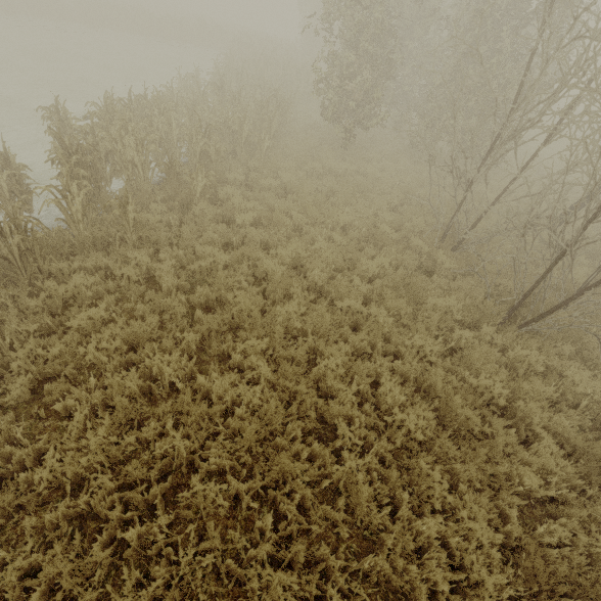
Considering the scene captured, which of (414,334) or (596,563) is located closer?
(596,563)

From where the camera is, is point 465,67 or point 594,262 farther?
point 465,67

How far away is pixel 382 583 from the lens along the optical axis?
3813 mm

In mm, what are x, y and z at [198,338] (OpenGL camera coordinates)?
(-1675, -625, -5327)

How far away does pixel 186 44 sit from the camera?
94.2 feet

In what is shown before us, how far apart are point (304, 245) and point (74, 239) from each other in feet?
15.8

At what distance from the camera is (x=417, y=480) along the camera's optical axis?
4617mm

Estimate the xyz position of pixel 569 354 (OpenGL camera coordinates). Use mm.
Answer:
(5575, -1107, -6947)

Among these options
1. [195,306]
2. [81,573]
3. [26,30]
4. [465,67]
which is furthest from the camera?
[26,30]

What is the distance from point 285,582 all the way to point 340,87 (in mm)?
14194

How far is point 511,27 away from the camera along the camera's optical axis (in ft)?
38.2

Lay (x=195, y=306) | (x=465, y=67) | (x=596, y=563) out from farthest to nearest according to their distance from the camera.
(x=465, y=67) → (x=195, y=306) → (x=596, y=563)

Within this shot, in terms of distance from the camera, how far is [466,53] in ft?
37.4

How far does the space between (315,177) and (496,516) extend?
10.4 metres

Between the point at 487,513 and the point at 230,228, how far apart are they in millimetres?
7231

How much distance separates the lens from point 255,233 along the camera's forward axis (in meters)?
7.89

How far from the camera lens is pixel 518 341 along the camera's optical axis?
644 centimetres

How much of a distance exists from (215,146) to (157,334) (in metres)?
6.74

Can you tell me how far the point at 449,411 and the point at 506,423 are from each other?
940 mm

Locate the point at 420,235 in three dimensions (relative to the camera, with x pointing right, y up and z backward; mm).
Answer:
(3473, 1893, -9577)

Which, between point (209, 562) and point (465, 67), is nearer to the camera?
point (209, 562)

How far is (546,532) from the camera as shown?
14.6 feet

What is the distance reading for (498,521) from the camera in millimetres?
4309
